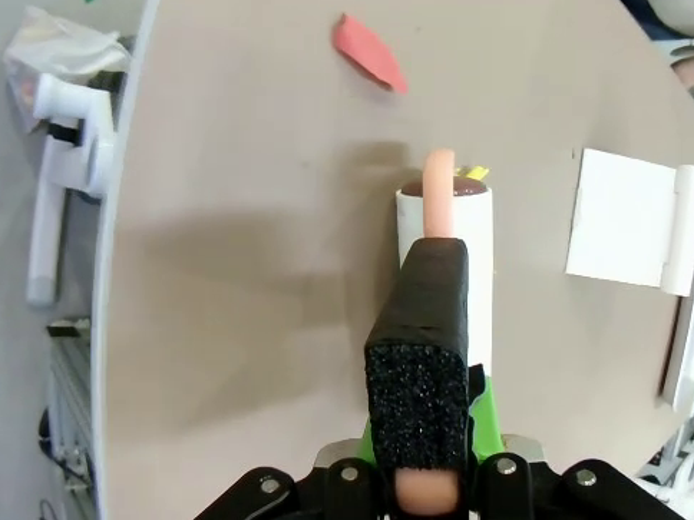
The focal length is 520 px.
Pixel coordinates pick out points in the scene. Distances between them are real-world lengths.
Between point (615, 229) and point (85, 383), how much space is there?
665mm

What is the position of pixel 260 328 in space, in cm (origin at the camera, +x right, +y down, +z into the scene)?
(-3.7, 2.9, 21.6)

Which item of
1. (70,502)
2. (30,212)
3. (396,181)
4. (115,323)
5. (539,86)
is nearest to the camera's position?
(115,323)

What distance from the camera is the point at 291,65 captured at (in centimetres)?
20.3

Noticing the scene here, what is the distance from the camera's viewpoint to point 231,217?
19.9 centimetres

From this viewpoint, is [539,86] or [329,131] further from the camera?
[539,86]

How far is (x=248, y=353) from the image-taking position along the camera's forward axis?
8.44 inches

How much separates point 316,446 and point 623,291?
39.3 centimetres

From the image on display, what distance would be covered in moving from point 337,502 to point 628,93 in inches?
19.17

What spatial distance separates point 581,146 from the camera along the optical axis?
377mm

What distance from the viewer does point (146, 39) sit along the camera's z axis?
0.164 metres

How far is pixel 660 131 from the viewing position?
0.515m

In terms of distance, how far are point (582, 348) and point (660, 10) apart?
1.584ft

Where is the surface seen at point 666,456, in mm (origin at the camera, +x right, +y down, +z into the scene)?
(1309, 838, 1782)

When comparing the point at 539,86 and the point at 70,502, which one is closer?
the point at 539,86

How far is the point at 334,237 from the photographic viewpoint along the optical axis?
23.4cm

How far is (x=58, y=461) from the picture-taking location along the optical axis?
0.815 m

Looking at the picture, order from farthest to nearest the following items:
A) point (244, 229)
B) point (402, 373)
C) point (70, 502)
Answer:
point (70, 502)
point (244, 229)
point (402, 373)

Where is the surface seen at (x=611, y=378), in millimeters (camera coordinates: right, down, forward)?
(289, 134, 515)

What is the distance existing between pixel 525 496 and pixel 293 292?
0.151 meters

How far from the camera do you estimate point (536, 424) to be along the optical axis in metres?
0.404

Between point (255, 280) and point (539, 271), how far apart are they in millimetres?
230

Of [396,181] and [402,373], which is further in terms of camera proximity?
[396,181]
